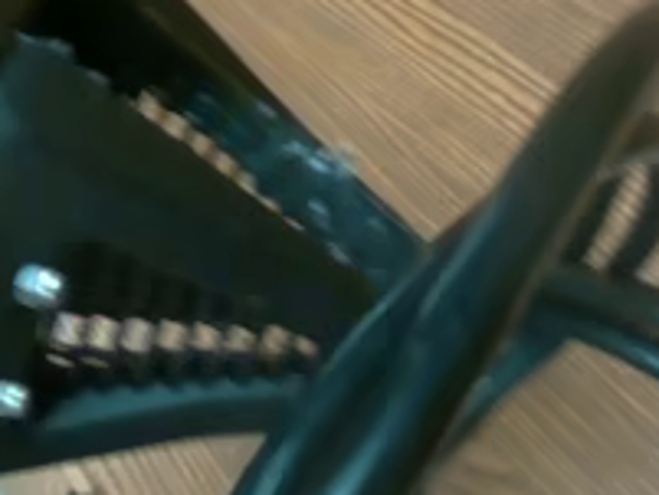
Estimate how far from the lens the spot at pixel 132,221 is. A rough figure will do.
0.13 metres
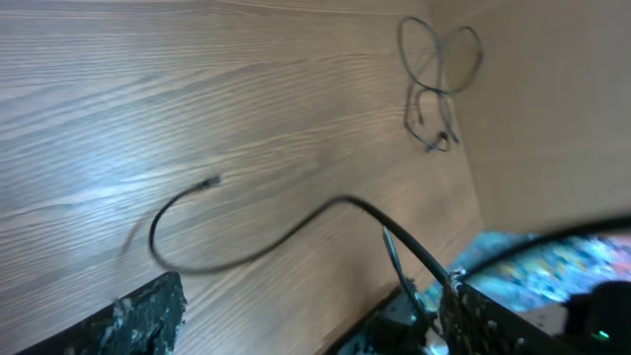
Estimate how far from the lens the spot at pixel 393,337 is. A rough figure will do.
0.52 metres
